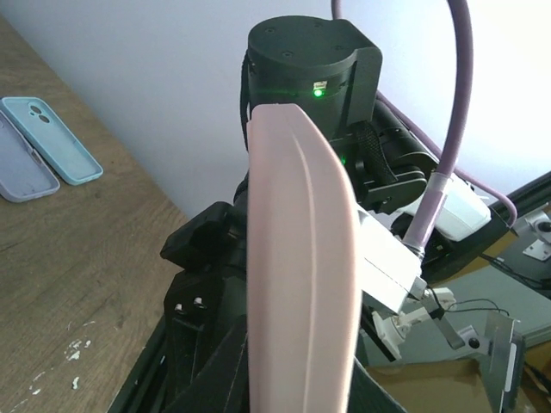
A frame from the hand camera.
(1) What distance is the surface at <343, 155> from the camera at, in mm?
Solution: It's roughly 234 millimeters from the lens.
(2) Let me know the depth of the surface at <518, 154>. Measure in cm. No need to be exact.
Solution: About 69 centimeters from the camera.
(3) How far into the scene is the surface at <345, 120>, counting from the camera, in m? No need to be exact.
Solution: The surface at <345, 120> sits about 0.20 meters away.
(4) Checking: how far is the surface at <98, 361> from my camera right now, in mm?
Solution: I'd say 375 millimeters.
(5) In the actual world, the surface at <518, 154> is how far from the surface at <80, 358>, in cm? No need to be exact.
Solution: I get 83 centimeters.
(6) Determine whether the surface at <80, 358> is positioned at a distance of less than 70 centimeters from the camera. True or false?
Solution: true
